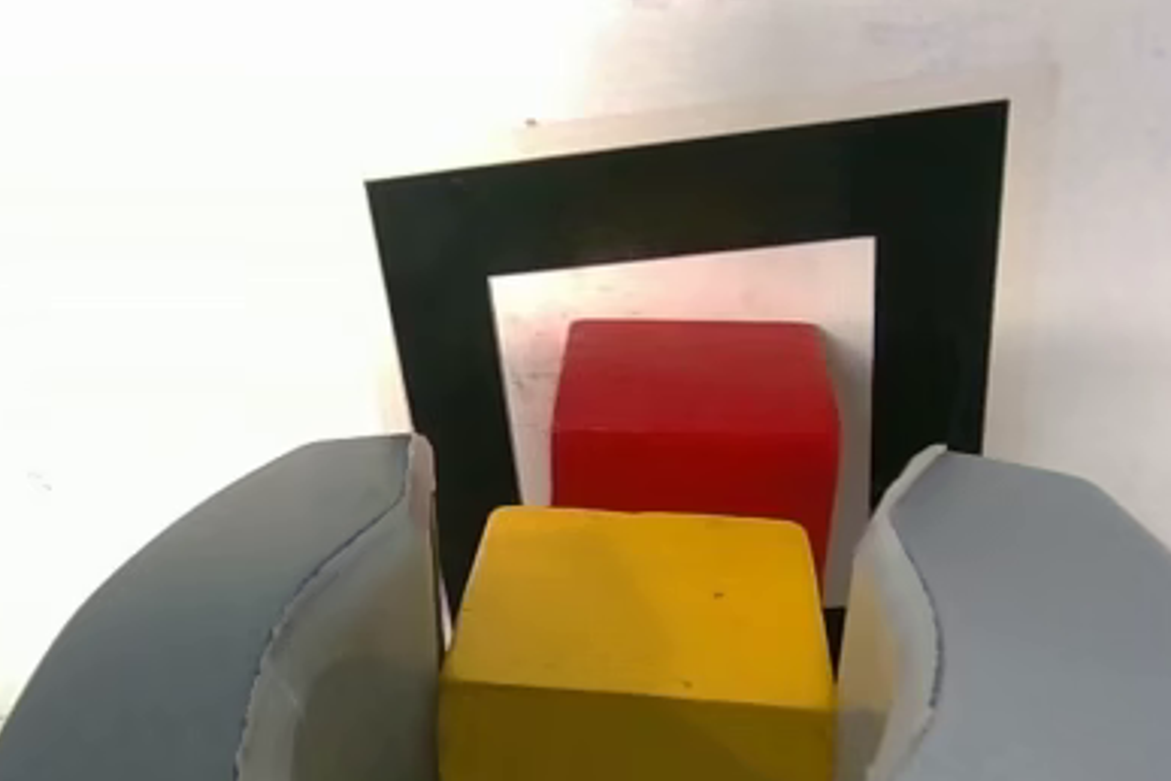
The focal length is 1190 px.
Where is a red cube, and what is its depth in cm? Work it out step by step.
Pixel: (676, 416)
Edges: (554, 410), (838, 451)
Size in the image = sqrt((838 - 554)^2 + (451 - 410)^2) = 287 px
True size: about 4.0 cm
Distance = focal length * true size / size in the image = 1190 * 4.0 / 287 = 16.6 cm
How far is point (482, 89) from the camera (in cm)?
18.2
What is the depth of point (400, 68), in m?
0.182
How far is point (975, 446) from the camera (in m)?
0.199
